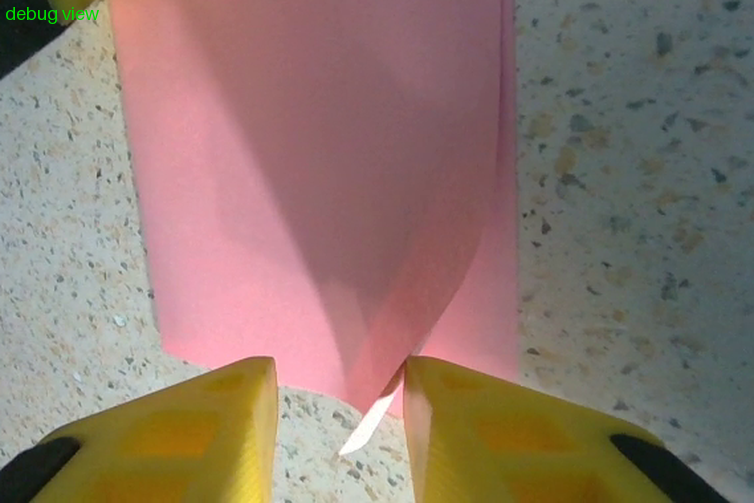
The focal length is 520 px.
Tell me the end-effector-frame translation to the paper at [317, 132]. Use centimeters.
Left 0.5 centimetres, up 3.5 centimetres, forward 3.5 centimetres
